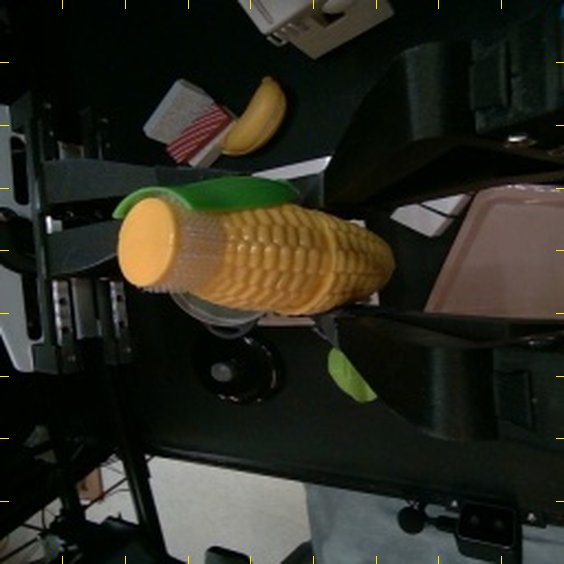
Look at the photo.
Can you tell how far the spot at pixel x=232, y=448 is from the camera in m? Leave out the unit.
0.529
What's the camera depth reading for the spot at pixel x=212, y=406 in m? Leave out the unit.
0.534
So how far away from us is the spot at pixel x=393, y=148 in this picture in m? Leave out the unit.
0.080
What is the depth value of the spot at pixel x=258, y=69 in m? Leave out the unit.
0.427
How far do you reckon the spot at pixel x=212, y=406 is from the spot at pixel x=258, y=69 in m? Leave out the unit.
0.473
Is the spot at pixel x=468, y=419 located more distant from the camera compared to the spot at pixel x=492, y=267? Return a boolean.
False
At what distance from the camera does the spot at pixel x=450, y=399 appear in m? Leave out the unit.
0.072
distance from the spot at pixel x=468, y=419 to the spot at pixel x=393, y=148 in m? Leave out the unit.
0.061
